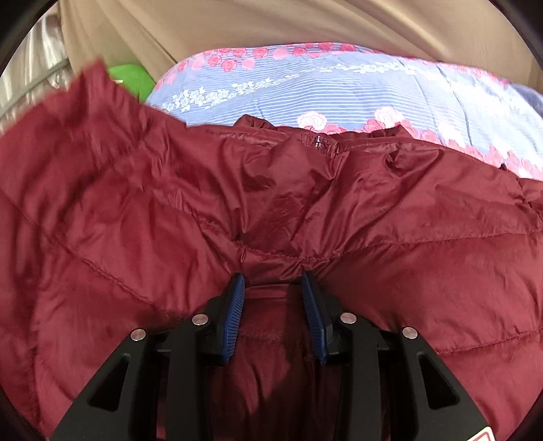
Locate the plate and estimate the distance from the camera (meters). I don't see any plate in this image.
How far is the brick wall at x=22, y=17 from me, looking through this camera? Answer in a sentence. I'd need a view that shows the brick wall, and this one doesn't.
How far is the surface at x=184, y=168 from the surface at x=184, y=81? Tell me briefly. Roughly 0.395 m.
